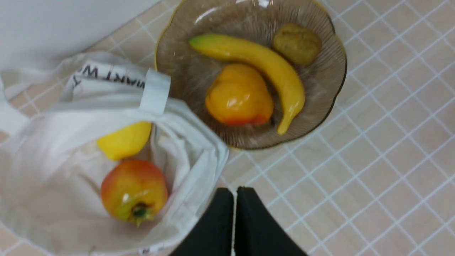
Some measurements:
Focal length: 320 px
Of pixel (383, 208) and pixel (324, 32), pixel (324, 32) is higher.
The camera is 16.9 in above the work surface.
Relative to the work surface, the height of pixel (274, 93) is 0.7 in.
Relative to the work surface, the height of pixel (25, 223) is 3.8 in.
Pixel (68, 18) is 2.2 in above the work surface.
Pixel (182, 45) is 0.6 in above the work surface.
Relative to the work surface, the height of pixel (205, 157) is 1.8 in.
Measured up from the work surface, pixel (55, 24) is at 2.4 in.
